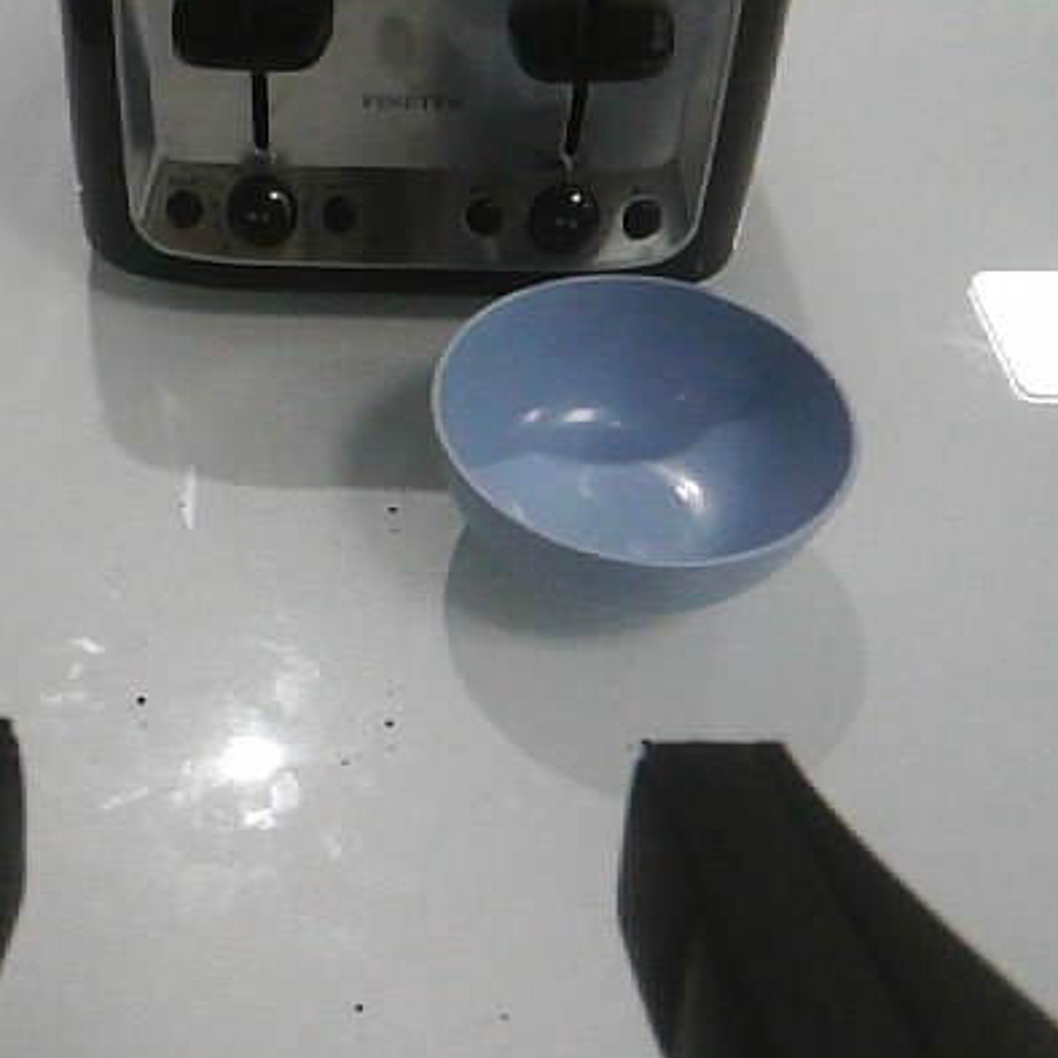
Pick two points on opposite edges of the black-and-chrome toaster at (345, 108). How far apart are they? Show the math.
True size ≈ 25.3 cm
Edges: (71, 108), (763, 108)
Size in pixels = 763 − 71 = 692 px
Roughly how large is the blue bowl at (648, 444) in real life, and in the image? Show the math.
True size ≈ 13.0 cm
Edges: (435, 379), (836, 500)
Size in pixels = √((836 − 435)² + (500 − 379)²) = 419 px
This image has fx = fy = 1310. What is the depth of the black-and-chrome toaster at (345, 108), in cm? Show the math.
Distance from the camera = focal length × true size / size in pixels = 1310 × 25.3 / 692 = 47.9 cm
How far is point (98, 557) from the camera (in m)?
0.454
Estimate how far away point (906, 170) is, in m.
0.612
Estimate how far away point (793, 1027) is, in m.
0.078
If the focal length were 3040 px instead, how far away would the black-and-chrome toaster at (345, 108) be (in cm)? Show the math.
Distance from the camera = focal length × true size / size in pixels = 3040 × 25.3 / 692 = 111.1 cm
